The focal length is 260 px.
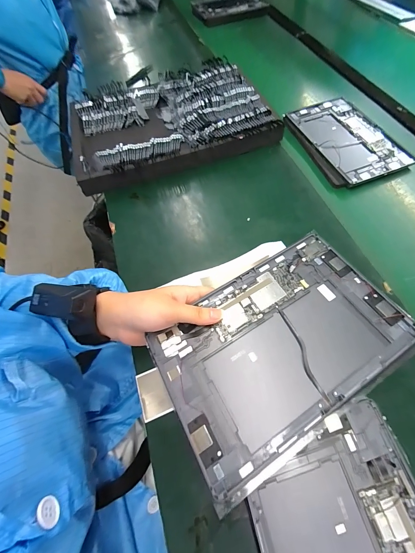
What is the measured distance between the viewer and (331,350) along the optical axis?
11.09 inches

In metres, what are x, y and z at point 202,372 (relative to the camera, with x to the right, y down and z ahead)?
(-0.004, 0.097, 0.284)

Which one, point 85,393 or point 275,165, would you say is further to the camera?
point 275,165

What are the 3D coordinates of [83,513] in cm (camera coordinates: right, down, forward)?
(-11.5, 22.0, 28.0)

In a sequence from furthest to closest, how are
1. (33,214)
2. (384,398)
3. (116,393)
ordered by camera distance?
(33,214)
(116,393)
(384,398)

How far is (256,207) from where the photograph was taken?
46.7cm

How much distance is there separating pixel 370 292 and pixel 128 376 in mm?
438

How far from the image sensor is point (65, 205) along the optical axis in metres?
1.476

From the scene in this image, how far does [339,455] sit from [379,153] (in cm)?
53.9

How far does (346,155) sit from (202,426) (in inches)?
21.72

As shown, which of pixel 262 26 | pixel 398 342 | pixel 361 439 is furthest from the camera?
pixel 262 26

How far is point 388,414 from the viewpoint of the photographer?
1.075 ft

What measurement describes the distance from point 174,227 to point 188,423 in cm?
31.2

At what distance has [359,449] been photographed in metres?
0.289

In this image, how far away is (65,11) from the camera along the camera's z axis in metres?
1.072

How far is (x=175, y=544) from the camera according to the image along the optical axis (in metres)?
0.305

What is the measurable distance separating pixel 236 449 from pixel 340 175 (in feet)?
1.595

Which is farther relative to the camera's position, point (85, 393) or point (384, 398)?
point (85, 393)

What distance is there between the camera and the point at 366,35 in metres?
0.875

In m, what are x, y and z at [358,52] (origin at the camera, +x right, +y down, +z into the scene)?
(0.622, -0.926, 0.919)

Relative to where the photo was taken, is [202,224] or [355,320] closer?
[355,320]

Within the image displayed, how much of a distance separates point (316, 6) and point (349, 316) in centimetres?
151.1

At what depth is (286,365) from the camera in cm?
27.7
